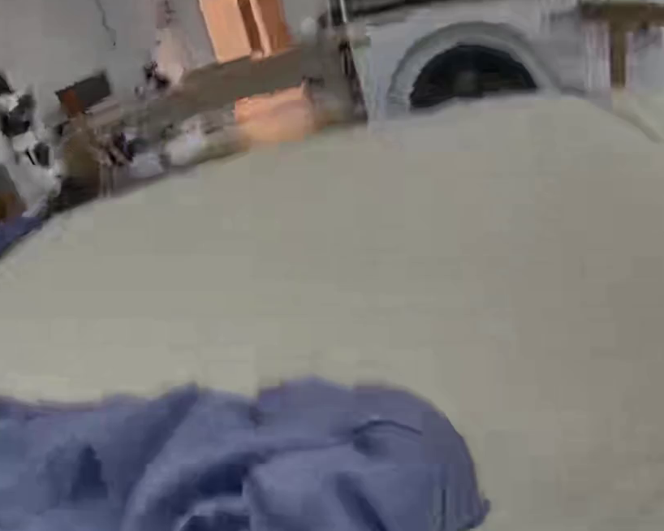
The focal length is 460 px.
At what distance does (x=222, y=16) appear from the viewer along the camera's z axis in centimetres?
602.9

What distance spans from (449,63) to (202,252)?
3.126ft

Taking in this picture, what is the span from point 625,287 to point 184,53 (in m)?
6.81

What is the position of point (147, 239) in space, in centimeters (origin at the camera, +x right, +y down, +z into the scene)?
(-25.1, -4.2, 60.6)

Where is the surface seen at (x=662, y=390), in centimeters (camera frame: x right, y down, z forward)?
(15.8, 5.4, 17.7)

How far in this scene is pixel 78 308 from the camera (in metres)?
0.48

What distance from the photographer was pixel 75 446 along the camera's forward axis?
18.0 cm

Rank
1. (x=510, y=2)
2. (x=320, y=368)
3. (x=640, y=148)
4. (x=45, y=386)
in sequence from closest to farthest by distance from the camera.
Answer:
(x=320, y=368), (x=45, y=386), (x=640, y=148), (x=510, y=2)

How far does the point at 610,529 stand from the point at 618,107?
2.099 feet

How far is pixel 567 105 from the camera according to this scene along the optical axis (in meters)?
0.64

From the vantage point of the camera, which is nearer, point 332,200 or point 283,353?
point 283,353

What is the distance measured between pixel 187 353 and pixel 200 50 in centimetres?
668.1

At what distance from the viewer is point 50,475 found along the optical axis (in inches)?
6.94

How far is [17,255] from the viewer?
88.1 cm

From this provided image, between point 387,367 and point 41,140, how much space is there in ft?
13.63

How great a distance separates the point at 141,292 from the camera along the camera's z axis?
454mm

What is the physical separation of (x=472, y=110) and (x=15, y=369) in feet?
2.38

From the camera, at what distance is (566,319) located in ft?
0.79

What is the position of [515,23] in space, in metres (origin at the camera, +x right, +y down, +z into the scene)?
(0.432, -0.640, 1.030)

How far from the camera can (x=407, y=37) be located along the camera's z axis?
111.7 centimetres

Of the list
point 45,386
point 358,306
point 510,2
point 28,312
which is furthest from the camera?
point 510,2

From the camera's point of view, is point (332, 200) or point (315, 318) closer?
point (315, 318)
